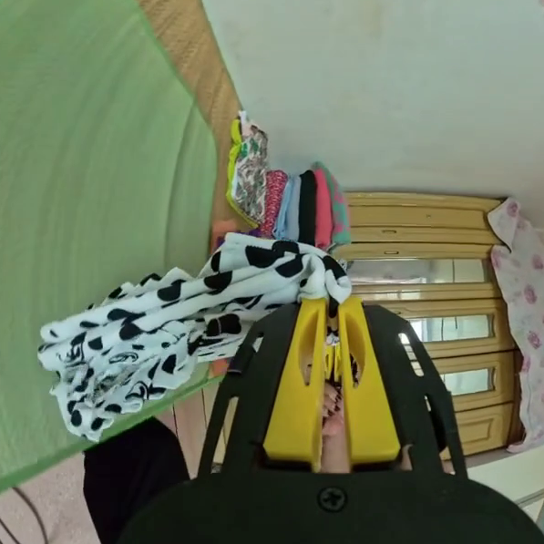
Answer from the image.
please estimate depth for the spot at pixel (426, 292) about 1.58 m
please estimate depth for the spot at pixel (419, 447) about 0.05 m
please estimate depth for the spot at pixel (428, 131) about 1.07 m
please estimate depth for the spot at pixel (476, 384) about 1.37 m
